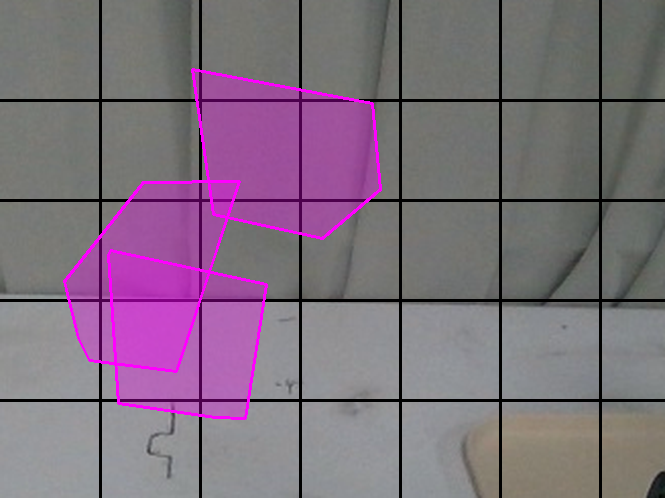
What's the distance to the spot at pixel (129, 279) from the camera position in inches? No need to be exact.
I'd say 24 inches.
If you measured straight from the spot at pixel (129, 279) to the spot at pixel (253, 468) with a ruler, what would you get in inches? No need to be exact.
Estimated: 8 inches.
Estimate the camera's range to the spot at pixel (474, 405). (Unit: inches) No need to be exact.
About 21 inches from the camera.
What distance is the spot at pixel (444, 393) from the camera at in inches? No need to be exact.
It's 21 inches away.
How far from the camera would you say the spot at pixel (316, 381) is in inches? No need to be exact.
It's about 21 inches away.
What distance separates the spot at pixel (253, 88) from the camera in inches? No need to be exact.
Its depth is about 20 inches.
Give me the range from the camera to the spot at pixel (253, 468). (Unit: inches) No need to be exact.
Maybe 18 inches.
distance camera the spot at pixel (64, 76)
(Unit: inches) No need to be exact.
I'd estimate 20 inches.
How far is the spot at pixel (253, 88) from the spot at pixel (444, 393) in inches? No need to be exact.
roughly 9 inches
